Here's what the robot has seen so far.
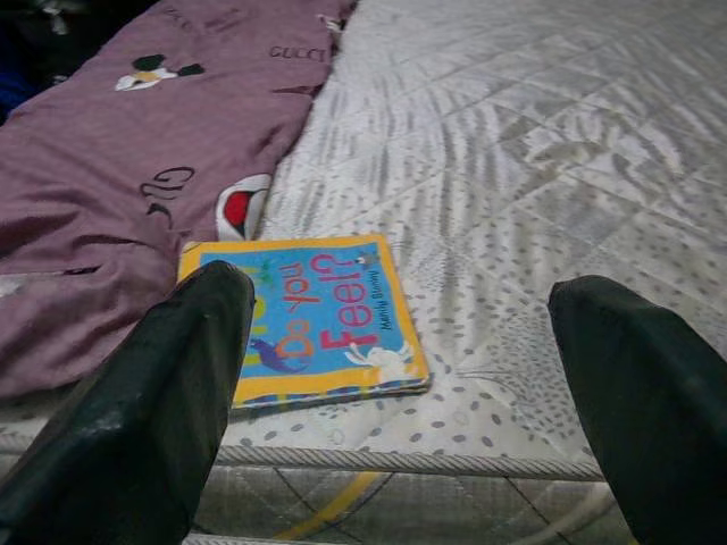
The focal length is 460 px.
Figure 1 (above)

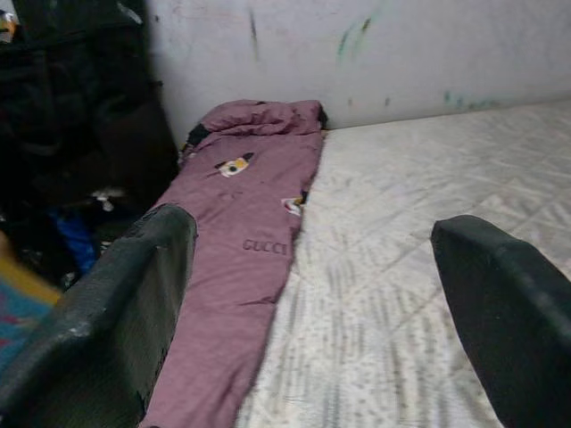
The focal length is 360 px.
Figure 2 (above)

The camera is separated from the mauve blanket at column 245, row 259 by 0.723 m.
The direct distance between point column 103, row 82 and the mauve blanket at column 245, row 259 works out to 0.630 m.
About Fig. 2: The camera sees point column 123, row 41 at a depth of 0.999 m.
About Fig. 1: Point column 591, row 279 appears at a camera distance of 0.094 m.
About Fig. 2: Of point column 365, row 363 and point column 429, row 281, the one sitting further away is point column 429, row 281.
